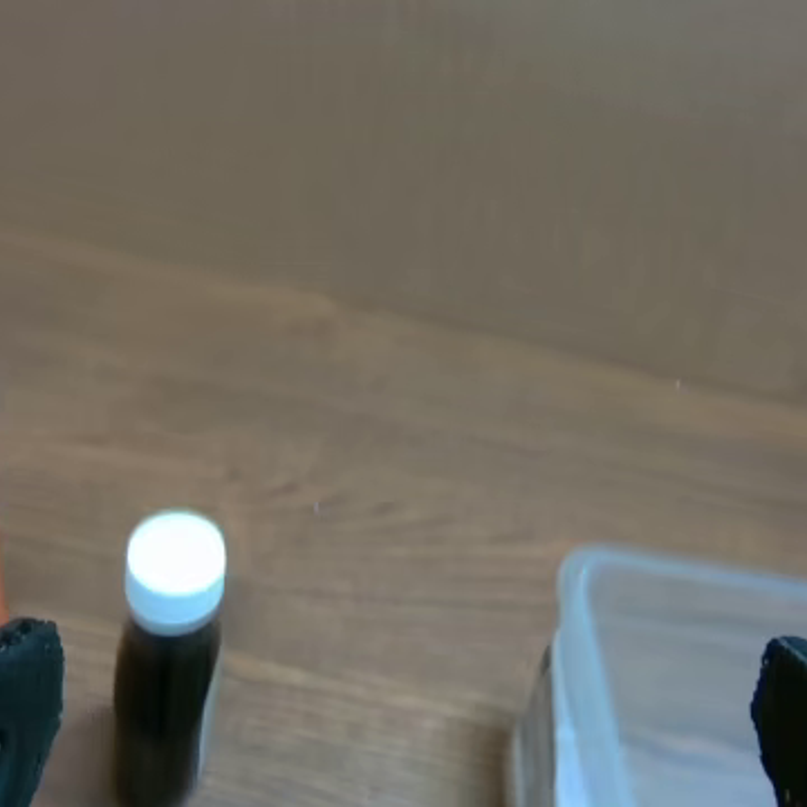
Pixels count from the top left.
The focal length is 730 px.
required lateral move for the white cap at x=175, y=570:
left
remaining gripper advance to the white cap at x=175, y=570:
4.3 inches
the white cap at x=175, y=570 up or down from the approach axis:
down
